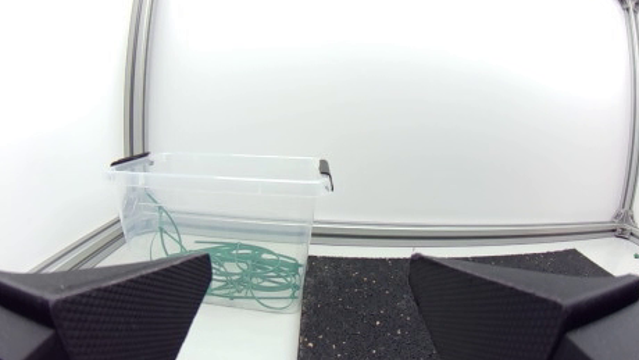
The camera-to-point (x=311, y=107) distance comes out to 604mm.
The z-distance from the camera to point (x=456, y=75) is 590mm.
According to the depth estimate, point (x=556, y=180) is 636mm from the camera.
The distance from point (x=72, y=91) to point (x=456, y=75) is 720mm.
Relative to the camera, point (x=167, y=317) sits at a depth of 64mm.
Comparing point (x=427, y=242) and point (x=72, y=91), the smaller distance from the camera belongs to point (x=72, y=91).
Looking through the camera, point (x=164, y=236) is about 347mm away.
